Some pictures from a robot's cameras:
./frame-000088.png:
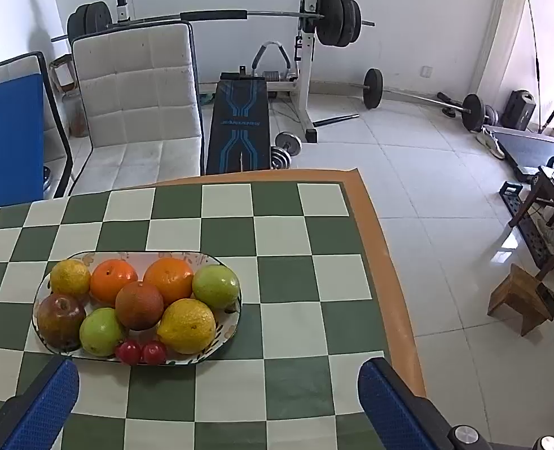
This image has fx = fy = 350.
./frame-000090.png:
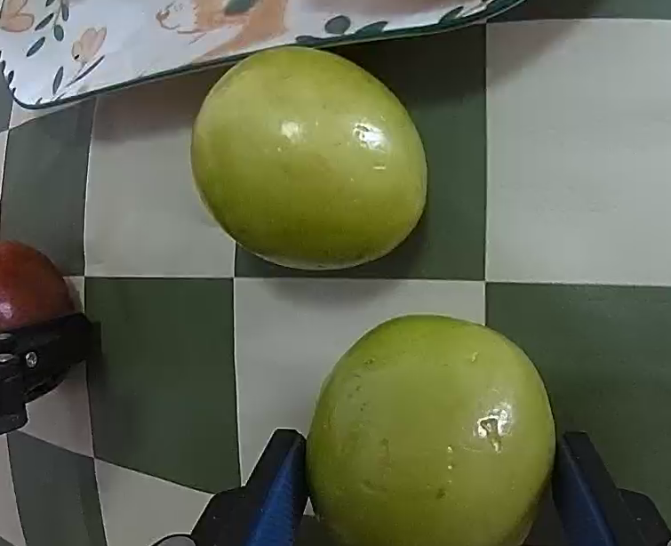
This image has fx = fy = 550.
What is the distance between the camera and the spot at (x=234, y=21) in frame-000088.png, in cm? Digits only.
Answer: 186.4
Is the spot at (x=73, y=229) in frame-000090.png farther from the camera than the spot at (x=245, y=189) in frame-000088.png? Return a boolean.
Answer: False
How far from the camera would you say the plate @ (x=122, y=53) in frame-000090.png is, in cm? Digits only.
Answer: 18.9
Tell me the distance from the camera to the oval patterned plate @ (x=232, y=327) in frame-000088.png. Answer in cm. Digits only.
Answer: 38.3
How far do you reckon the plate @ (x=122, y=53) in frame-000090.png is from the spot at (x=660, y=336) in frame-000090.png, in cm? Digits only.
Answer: 20.5
